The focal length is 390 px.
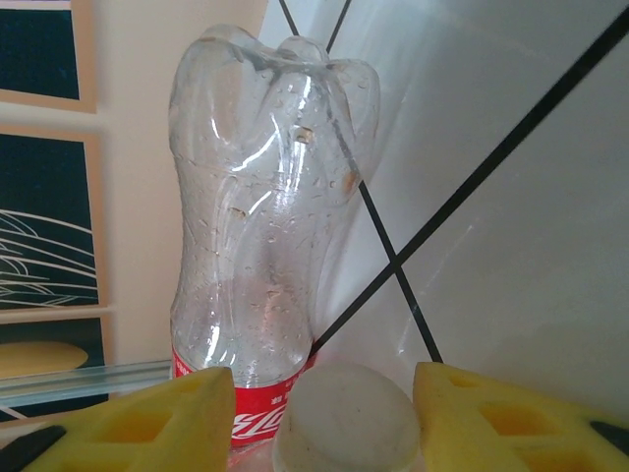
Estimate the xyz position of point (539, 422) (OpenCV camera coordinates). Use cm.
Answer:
(3.9, 3.2, 6.6)

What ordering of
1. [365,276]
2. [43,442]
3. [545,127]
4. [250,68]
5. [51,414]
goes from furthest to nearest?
[51,414], [365,276], [250,68], [545,127], [43,442]

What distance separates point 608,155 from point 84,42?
0.317m

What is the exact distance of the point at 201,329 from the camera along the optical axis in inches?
5.85

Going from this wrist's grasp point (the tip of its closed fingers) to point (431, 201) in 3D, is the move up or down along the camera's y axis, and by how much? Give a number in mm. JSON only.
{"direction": "up", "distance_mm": 45}

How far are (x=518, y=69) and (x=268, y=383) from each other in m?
0.131

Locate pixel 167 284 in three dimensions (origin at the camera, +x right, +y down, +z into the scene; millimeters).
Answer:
(-209, 64, 553)

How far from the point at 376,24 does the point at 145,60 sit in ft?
0.731

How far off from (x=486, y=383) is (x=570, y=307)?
0.022 m

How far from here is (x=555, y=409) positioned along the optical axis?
0.066 meters

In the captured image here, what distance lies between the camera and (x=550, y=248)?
7.9 cm

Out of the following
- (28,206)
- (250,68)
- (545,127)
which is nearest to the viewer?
(545,127)

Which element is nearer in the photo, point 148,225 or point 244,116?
point 244,116

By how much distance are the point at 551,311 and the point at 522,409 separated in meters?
0.022

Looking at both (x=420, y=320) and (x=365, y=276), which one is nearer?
(x=420, y=320)

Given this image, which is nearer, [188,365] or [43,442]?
[43,442]

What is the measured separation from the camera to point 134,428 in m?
0.071

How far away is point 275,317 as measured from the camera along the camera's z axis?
146mm

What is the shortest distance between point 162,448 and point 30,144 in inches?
14.11

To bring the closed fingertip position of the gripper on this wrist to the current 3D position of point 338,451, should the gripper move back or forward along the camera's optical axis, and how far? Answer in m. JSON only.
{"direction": "back", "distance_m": 0.018}

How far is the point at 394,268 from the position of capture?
125 mm

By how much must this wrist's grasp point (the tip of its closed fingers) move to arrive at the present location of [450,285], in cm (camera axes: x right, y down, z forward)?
(3.4, -2.2, 1.0)

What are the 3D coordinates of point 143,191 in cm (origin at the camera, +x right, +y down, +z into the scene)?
(-17.4, -5.0, 39.6)

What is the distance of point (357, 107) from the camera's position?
116 mm

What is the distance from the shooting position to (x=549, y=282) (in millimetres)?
79

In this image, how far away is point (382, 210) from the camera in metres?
0.131

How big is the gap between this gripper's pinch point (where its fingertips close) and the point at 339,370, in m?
0.006
